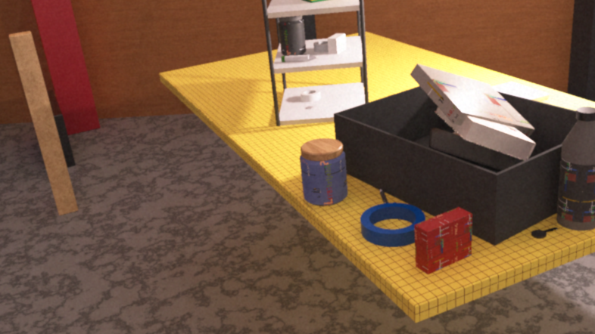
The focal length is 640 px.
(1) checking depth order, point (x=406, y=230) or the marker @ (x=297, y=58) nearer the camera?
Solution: point (x=406, y=230)
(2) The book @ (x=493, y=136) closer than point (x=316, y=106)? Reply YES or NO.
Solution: YES
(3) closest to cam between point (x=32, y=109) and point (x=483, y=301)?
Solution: point (x=483, y=301)
